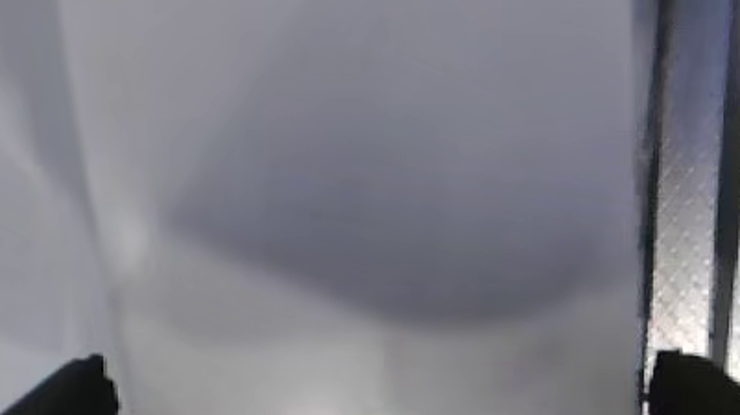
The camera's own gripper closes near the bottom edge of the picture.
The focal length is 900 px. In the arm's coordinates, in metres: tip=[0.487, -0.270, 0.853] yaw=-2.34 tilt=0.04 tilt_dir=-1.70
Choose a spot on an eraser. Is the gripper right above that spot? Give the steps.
Eraser: at (349, 165)
Spot straight below the gripper: (370, 307)
Error right in the image ≈ -0.003 m
Error up in the image ≈ 0.025 m
Image right, in the arm's axes = (cos(yaw), sin(yaw)) = (cos(-2.34), sin(-2.34)) = (-0.696, -0.718)
Image up, in the arm's axes = (-sin(yaw), cos(yaw)) = (0.718, -0.696)
Move = error right * image right + error up * image up = -0.003 * (-0.696, -0.718) + 0.025 * (0.718, -0.696) = (0.020, -0.015) m
Target = tip + move = (0.487, -0.270) + (0.020, -0.015) = (0.507, -0.285) m
Length of the move = sqrt(0.020^2 + (-0.015)^2) = 0.025 m
Lined up (within 0.02 m)? 0.025 >= 0.02, so no
